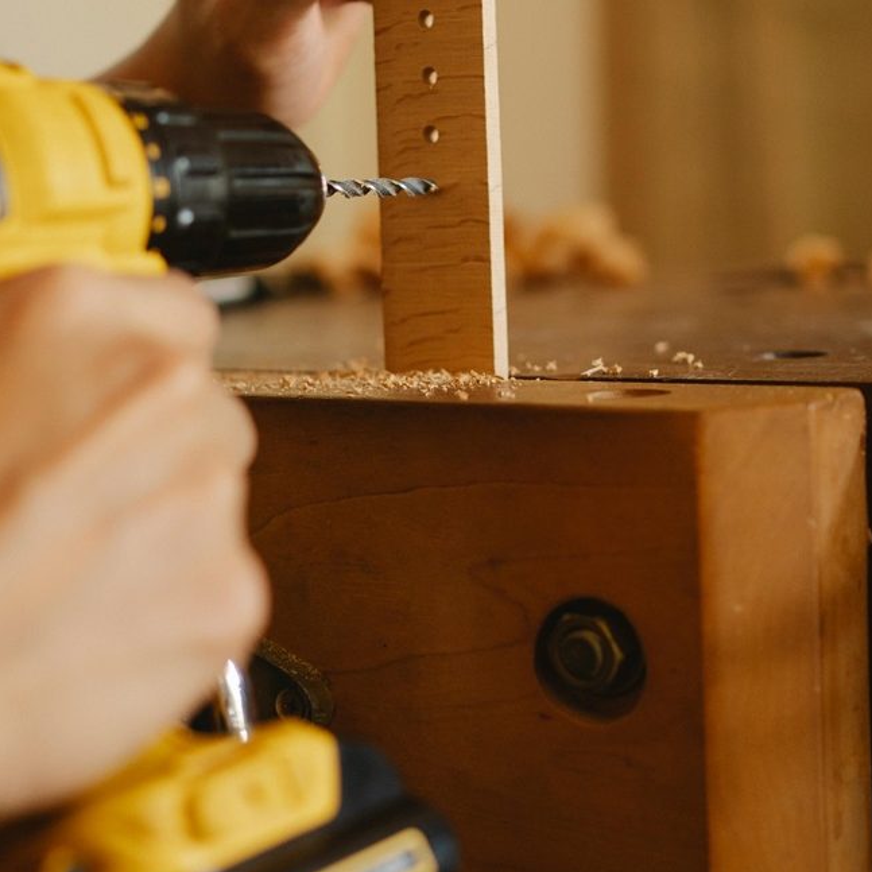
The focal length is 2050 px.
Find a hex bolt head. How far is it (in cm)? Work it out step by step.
Location: (585, 652)
Edge pixels: (564, 616), (607, 688)
Apparent size = sqrt((607 - 564)^2 + (688 - 616)^2) = 84 px
Real size ≈ 2.0 cm
Depth = focal length * real size / apparent size = 2050 * 2.0 / 84 = 48.8 cm
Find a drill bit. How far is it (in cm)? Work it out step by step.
Location: (380, 188)
Edge pixels: (325, 189), (437, 186)
Apparent size = sqrt((437 - 325)^2 + (189 - 186)^2) = 112 px
Real size ≈ 3.1 cm
Depth = focal length * real size / apparent size = 2050 * 3.1 / 112 = 56.7 cm
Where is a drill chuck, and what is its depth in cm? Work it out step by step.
Location: (224, 183)
Edge pixels: (111, 89), (299, 243)
Apparent size = sqrt((299 - 111)^2 + (243 - 89)^2) = 243 px
Real size ≈ 5.6 cm
Depth = focal length * real size / apparent size = 2050 * 5.6 / 243 = 47.2 cm
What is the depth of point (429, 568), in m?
0.52
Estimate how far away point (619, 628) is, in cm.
49.0
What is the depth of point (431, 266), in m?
0.58
